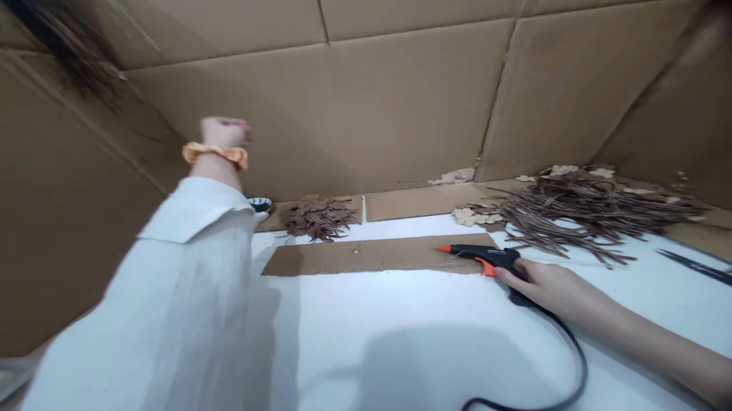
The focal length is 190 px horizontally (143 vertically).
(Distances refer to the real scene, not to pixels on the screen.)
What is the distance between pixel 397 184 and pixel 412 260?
0.34 metres

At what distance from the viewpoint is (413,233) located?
1.298 ft

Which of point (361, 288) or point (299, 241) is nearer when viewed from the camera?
point (361, 288)

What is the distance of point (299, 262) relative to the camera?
14.11 inches

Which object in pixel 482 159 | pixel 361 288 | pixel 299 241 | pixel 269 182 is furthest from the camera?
pixel 269 182

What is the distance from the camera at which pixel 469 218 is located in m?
0.39

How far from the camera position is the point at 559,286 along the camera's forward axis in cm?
20.2

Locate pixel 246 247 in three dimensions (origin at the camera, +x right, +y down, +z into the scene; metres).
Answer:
(-0.122, 0.057, 0.195)

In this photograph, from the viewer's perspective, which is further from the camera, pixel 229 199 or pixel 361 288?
pixel 361 288

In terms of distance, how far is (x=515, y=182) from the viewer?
1.728ft

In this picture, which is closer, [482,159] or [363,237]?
[363,237]

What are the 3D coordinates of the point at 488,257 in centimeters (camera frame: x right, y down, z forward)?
(19.5, 11.0, 28.9)

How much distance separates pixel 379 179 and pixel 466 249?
0.37 meters

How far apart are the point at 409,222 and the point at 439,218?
0.237 ft

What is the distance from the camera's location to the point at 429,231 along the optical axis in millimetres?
393

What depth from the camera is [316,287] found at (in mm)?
306

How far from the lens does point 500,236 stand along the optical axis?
1.143ft

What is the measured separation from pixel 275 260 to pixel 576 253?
1.735ft

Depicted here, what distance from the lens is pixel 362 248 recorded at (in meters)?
0.37

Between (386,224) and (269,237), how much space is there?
28.1 cm

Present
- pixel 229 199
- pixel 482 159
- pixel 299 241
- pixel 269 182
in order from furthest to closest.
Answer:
pixel 269 182, pixel 482 159, pixel 299 241, pixel 229 199

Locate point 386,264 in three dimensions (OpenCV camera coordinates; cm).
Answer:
(3.6, 13.9, 32.8)

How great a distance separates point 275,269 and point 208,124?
32.8 centimetres
